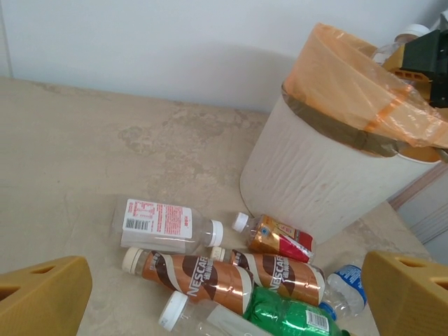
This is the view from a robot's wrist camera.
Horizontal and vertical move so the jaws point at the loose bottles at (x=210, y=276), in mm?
15 mm to the left; 193 mm down
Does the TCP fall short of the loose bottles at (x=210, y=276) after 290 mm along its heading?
No
